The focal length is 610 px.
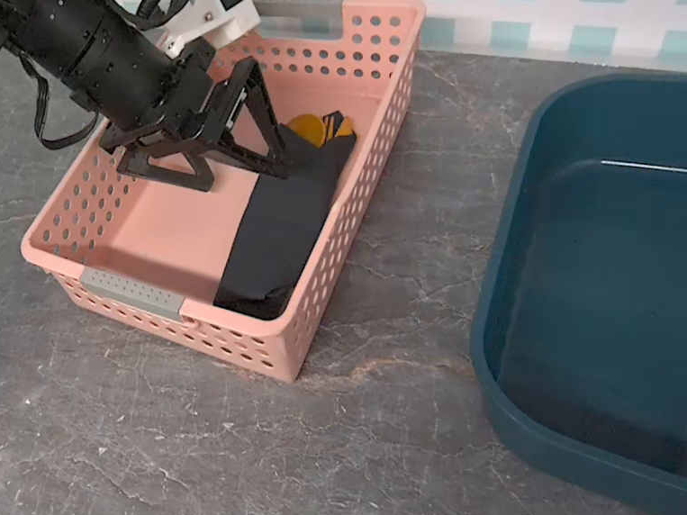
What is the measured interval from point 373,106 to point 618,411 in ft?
0.922

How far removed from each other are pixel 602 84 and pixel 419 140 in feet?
0.413

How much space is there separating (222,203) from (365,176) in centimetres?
12.6

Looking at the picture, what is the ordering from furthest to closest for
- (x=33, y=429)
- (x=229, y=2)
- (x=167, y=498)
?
(x=229, y=2), (x=33, y=429), (x=167, y=498)

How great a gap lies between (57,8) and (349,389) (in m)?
0.290

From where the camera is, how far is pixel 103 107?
1.224 feet

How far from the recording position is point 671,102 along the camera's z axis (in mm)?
461

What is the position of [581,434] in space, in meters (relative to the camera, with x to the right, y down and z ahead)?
(0.119, 0.091, 0.396)

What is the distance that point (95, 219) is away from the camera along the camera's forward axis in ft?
1.534

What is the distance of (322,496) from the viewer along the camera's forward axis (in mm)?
376

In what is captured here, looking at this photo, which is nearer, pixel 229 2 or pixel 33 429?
pixel 33 429

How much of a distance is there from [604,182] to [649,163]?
2.7cm

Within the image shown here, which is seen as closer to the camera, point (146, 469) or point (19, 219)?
point (146, 469)

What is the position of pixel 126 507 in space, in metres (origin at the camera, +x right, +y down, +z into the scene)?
(-0.137, 0.152, 0.369)

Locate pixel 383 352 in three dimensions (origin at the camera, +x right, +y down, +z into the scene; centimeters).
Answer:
(2.0, 5.8, 43.0)

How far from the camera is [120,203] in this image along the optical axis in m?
0.494

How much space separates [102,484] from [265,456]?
11.0cm

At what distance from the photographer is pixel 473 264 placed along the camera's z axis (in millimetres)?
466

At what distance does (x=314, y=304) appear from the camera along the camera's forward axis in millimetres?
415

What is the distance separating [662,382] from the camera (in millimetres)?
413

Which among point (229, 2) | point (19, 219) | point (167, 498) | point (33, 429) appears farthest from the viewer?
point (19, 219)

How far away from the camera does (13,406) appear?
410 mm

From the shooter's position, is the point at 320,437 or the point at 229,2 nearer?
the point at 320,437
